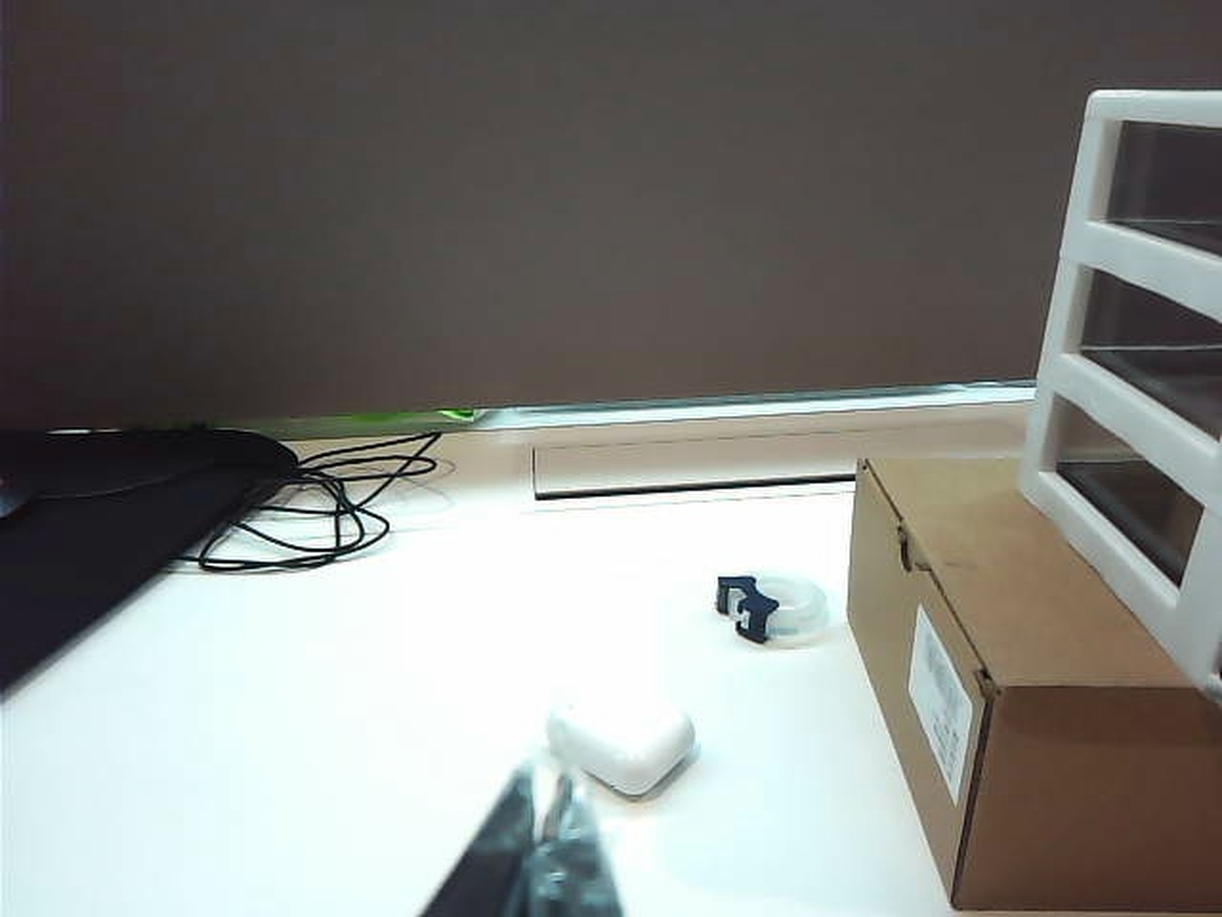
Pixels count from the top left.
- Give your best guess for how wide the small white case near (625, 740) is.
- Roughly 35 millimetres.
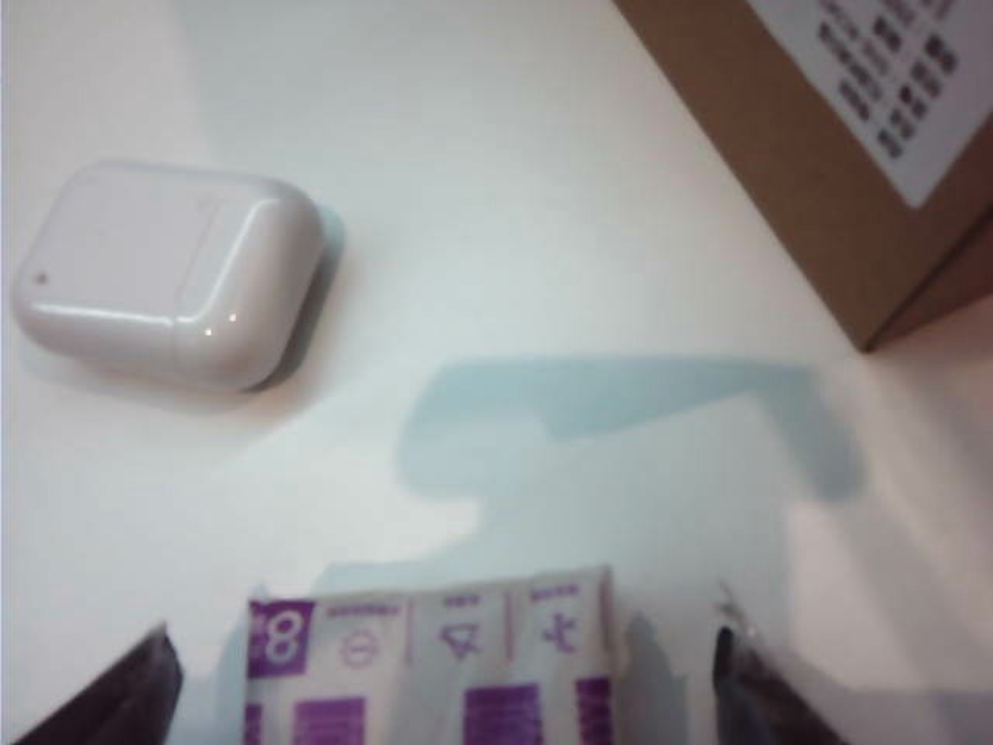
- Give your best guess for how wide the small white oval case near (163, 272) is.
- Roughly 50 millimetres.
